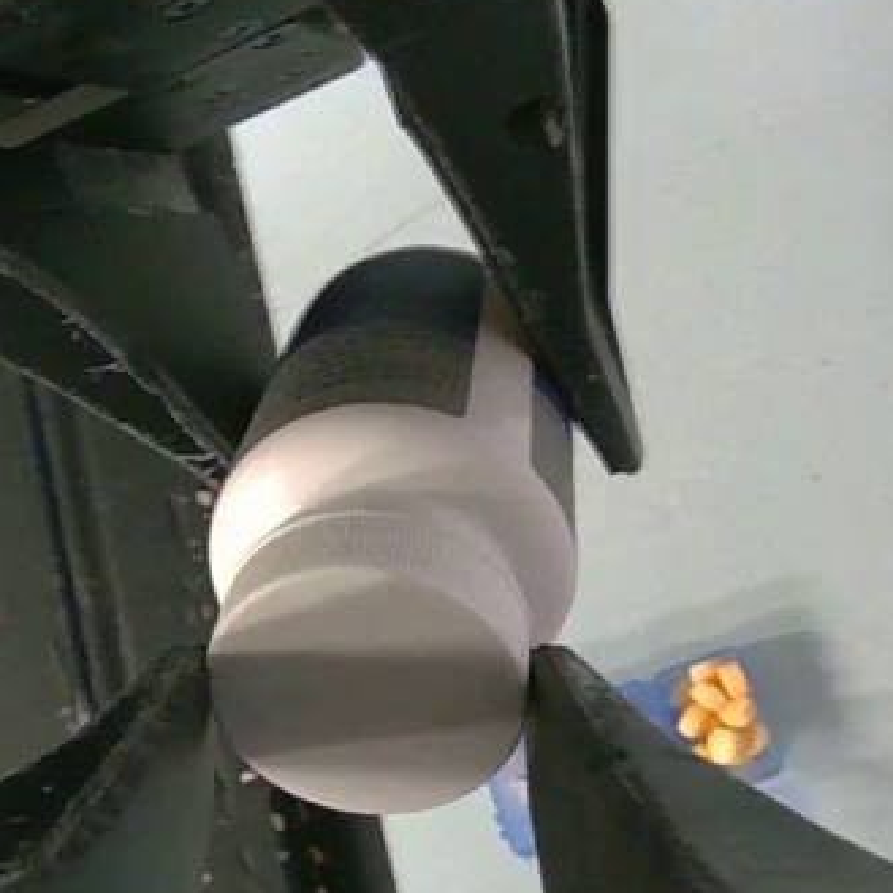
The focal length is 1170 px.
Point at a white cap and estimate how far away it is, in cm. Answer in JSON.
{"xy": [370, 633], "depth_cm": 13.4}
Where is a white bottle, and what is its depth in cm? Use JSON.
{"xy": [394, 506], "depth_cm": 14.3}
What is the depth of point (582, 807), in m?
0.106
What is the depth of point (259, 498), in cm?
15.2
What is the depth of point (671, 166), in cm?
37.4
